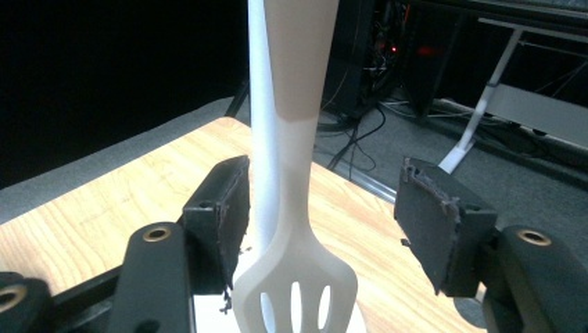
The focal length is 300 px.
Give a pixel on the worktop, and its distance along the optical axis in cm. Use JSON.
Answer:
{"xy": [104, 208], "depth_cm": 45.5}

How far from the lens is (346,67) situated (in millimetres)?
1620

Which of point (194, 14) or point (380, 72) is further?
point (380, 72)

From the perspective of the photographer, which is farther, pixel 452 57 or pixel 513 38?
pixel 452 57

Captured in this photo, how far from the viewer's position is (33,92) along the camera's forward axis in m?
0.99

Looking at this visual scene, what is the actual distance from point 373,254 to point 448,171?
1.25m

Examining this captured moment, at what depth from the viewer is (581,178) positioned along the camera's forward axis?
4.975 feet

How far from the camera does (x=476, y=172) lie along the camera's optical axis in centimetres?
152.0

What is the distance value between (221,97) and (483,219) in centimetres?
168.2

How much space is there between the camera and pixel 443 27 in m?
1.56

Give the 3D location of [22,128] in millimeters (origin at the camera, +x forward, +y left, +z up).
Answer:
(1002, 906, 127)

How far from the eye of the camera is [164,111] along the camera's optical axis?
1.41 meters

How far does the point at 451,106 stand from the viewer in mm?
1990

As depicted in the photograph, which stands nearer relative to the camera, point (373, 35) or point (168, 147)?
point (168, 147)

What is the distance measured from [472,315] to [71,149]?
135.4 cm

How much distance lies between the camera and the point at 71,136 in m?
1.13

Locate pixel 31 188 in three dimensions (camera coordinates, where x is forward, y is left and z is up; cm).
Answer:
(128.3, 112.5, -9.4)

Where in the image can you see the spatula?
(294, 229)

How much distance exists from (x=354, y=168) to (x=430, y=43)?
86.1cm
